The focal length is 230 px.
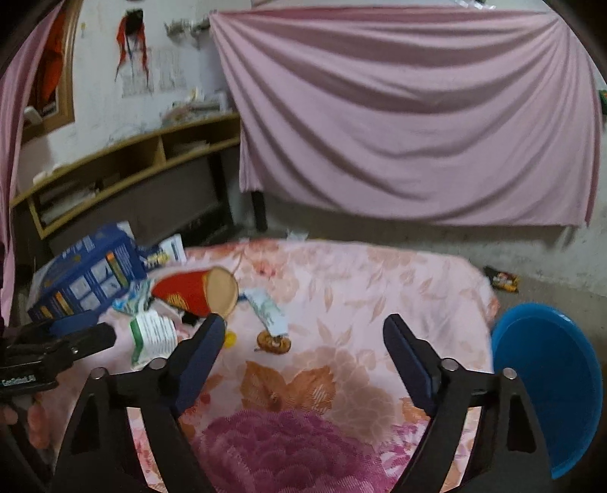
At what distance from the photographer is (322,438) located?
0.110 meters

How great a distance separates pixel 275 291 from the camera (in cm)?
26.1

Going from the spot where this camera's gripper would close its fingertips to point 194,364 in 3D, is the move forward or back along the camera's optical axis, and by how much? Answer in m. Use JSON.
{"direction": "back", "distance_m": 0.056}

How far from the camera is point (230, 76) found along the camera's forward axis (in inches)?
32.99

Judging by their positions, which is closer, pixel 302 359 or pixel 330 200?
pixel 302 359

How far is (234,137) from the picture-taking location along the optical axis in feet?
3.323

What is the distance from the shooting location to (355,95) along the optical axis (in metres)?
0.758

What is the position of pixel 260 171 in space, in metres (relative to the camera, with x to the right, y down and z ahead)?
(-0.200, -0.401, 1.088)

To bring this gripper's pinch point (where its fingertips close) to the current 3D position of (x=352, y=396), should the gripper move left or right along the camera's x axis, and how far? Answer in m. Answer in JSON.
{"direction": "right", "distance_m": 0.036}

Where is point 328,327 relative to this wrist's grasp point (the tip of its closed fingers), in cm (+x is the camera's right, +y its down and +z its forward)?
(2.5, 3.4, 8.2)

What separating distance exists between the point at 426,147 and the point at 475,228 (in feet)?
1.479

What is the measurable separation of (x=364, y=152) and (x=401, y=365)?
0.920 meters

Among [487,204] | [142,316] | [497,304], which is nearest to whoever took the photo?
[142,316]

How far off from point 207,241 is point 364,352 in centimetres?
132.9

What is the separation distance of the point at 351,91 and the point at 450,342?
3.074ft

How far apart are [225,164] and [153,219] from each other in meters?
0.549

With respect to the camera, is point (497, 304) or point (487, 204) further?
point (487, 204)

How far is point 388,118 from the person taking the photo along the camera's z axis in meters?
0.761

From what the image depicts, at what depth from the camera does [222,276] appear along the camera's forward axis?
22.0cm

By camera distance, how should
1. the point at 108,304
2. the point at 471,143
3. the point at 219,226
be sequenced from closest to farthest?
the point at 108,304
the point at 471,143
the point at 219,226

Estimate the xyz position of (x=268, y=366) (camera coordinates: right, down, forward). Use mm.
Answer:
(-26, 89, 167)

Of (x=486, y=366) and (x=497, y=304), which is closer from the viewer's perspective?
(x=486, y=366)

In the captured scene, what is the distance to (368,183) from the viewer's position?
905 millimetres

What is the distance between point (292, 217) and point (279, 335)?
3.738 ft

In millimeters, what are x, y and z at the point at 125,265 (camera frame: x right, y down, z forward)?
(-228, 17, 240)

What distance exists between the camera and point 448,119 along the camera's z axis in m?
0.649

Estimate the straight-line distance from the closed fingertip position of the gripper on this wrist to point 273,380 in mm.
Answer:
66
